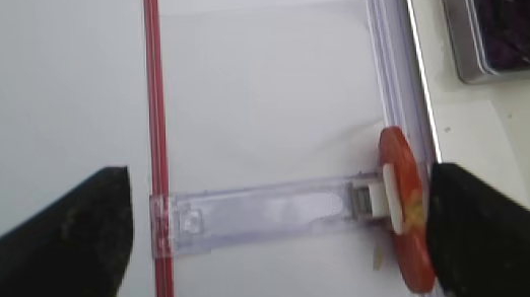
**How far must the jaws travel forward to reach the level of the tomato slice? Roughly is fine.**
13 cm

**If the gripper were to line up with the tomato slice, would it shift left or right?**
Right

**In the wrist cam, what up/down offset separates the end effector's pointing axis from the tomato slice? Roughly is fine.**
Down by 12 cm

